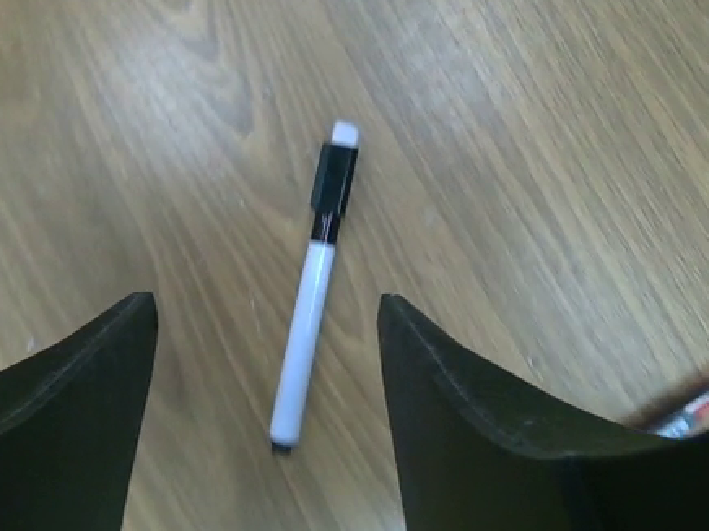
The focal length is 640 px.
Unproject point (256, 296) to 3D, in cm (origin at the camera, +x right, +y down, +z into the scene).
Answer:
(-3.4, 1.1, 22.0)

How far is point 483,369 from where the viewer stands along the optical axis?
10.2 centimetres

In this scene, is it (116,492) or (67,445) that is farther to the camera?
(116,492)

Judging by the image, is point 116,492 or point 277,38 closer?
point 116,492

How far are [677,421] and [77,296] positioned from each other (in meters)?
0.205

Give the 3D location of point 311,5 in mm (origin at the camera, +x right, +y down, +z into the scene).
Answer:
(-15, -92, 220)

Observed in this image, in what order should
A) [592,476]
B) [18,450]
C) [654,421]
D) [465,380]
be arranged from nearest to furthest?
1. [592,476]
2. [18,450]
3. [465,380]
4. [654,421]

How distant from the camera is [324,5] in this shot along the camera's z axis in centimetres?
22.0

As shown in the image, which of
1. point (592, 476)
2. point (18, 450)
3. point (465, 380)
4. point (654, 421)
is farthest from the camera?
point (654, 421)

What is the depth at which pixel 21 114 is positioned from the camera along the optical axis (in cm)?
22.1

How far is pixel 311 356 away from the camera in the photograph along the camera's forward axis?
0.215 m

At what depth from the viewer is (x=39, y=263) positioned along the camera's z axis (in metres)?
0.221

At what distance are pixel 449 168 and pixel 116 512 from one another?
152mm

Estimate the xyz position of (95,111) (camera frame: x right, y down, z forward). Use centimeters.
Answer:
(-9.4, -5.6, 22.1)

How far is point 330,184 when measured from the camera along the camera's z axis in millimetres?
209

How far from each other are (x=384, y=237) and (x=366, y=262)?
0.010m

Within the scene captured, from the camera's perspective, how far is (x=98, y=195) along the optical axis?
0.221m

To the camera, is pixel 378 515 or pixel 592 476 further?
pixel 378 515

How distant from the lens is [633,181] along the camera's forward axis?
8.61 inches

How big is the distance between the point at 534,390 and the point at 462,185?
133mm

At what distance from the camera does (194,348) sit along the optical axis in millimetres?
220

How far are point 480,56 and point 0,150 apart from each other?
0.176 m

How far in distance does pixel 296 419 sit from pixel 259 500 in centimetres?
3.3
